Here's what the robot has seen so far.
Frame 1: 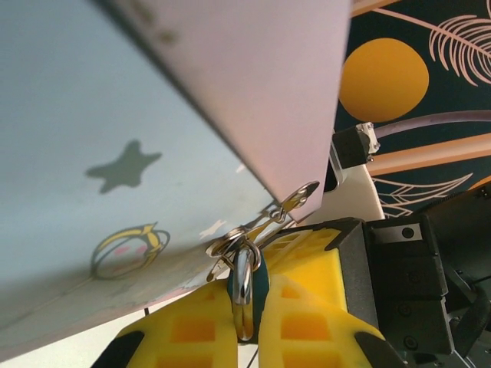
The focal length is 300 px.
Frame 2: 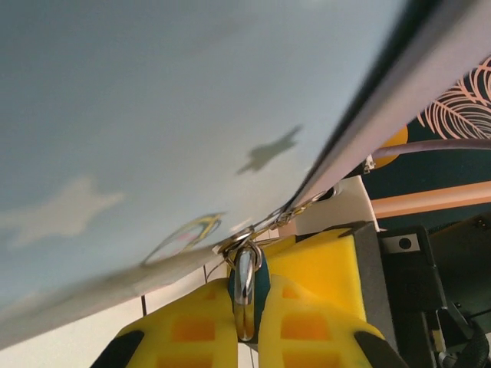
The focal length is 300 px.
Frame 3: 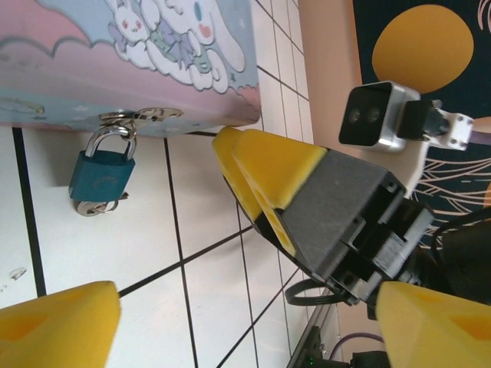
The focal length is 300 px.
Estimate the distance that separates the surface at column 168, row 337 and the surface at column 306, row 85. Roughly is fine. About 584 millimeters.
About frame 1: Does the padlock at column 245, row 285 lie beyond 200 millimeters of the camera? no
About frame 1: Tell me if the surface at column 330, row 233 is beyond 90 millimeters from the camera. yes
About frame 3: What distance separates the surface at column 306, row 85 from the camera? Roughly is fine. Somewhere near 657 millimeters.
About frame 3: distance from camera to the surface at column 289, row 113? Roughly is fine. 515 millimeters from the camera.
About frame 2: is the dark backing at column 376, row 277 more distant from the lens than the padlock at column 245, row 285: yes
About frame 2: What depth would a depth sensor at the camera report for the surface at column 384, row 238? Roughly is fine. Estimated at 168 millimeters.
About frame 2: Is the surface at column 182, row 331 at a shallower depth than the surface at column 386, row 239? yes
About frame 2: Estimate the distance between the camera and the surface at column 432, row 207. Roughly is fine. It's about 640 millimeters away.
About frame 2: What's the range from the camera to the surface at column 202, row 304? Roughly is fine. The camera is 75 millimeters from the surface at column 202, row 304.
